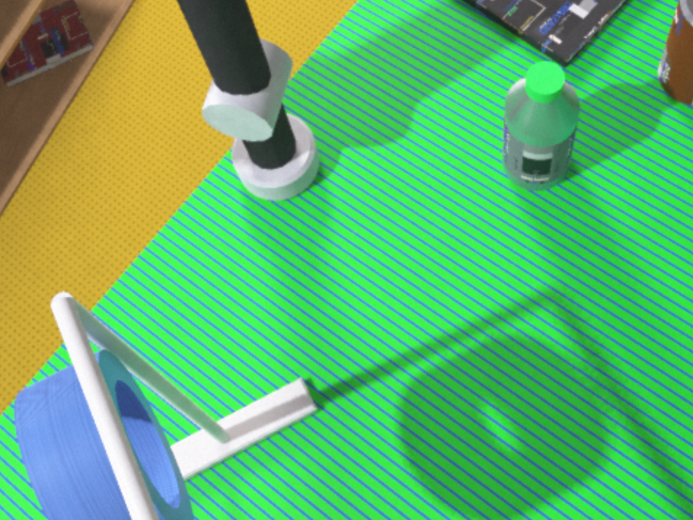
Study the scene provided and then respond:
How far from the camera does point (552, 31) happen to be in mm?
937

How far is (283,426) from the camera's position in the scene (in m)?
0.839

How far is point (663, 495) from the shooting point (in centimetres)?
79.3

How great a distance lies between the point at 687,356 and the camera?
0.828m

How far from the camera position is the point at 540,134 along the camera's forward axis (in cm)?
80.1

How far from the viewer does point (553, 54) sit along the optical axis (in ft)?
3.059
